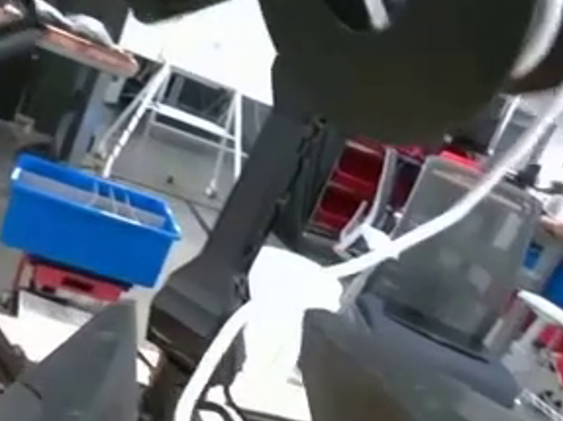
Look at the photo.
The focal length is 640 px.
nearer to lens (the spot at pixel [144, 373] / the spot at pixel [424, 271]) = spot at pixel [144, 373]
closer: the spot at pixel [350, 175] or the spot at pixel [463, 369] = spot at pixel [463, 369]
farther one between the spot at pixel [181, 108] and the spot at pixel [230, 265] = spot at pixel [181, 108]
camera depth of the spot at pixel [554, 212] (m) = 3.31
Euclidean distance the spot at pixel [350, 175] to the spot at pixel [181, 108] (m) = 1.40
